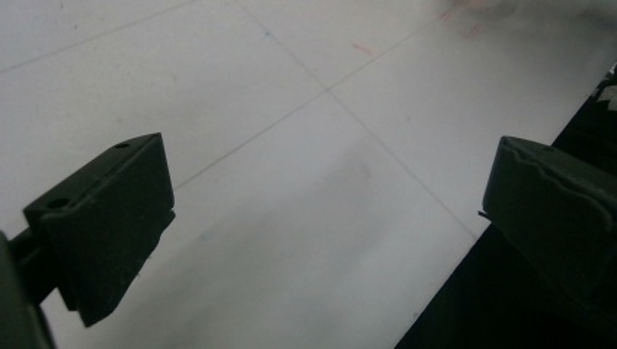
What's nearer the camera in this picture, the point at x=441, y=63 or the point at x=408, y=221?
A) the point at x=408, y=221
B) the point at x=441, y=63
A

How far apart are the point at x=411, y=29 and the point at x=189, y=297 in real space, point to point?
A) 20.3 centimetres
B) 33.8 centimetres
A

Estimate the distance from the camera to the point at x=189, y=297.
A) 11.9 centimetres
B) 56.5 centimetres
C) 26.0 centimetres
D) 5.5 centimetres
A

The point at x=194, y=138 is how far from the camera?
A) 10.1 centimetres
B) 14.7 centimetres
B

The point at x=15, y=131 — depth?
A) 33.4 centimetres
B) 21.0 centimetres
C) 8.3 centimetres
D) 13.2 centimetres
D

Can you tell how far the point at x=146, y=189 is from the camera?
A) 1.0 centimetres
B) 1.9 centimetres
C) 7.4 centimetres
D) 3.7 centimetres
C

